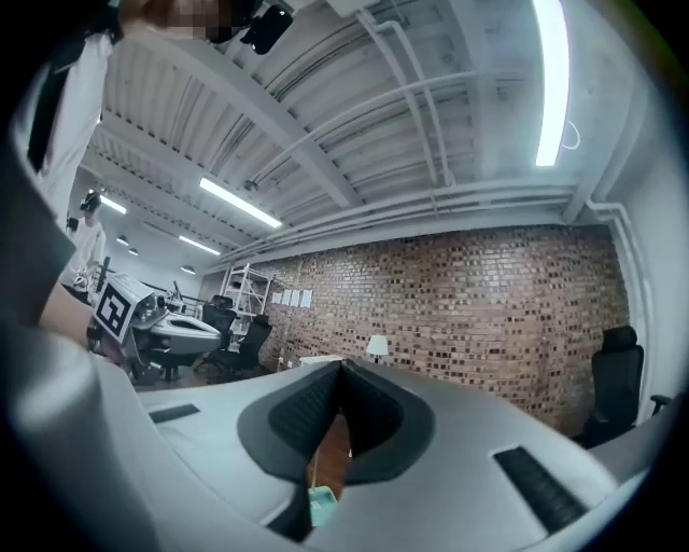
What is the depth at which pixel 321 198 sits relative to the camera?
2.28 meters

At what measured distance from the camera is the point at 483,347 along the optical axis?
45.26 inches

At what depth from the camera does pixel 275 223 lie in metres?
2.08

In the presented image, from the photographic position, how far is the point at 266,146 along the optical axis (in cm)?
146.5

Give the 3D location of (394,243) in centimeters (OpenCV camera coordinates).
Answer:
(66.3, -42.4, 202.1)

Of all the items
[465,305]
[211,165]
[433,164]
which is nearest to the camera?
[433,164]

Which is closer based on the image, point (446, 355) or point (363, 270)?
point (446, 355)

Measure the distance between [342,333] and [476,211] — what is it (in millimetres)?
2221

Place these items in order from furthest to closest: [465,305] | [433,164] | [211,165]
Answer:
[211,165], [465,305], [433,164]

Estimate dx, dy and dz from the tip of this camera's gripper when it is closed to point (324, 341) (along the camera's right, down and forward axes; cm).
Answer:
(-25.1, 84.7, 202.8)

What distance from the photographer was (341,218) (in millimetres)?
2208

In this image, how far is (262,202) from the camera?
248.7cm

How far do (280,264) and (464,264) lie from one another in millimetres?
3205

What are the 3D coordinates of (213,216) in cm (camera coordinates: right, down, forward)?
(-300.0, -138.3, 304.3)

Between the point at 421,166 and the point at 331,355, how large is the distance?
2505 mm

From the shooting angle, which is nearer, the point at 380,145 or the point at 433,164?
the point at 433,164

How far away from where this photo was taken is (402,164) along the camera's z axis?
60.52 inches

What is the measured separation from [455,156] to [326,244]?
2.16m

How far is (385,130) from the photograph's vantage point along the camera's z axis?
119.8 centimetres

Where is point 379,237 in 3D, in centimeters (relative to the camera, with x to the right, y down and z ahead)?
(49.5, -52.3, 215.7)

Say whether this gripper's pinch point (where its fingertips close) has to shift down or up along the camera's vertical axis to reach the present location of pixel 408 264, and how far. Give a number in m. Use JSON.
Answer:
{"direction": "up", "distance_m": 0.185}

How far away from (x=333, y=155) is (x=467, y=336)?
7.656ft

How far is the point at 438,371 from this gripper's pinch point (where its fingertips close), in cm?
175.5

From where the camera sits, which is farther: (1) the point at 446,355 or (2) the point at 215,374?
(2) the point at 215,374

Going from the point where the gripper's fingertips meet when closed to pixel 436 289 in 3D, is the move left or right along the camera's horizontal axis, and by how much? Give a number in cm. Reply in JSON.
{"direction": "right", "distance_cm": 99.4}

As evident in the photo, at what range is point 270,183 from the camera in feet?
6.78

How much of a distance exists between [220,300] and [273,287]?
48.66 inches
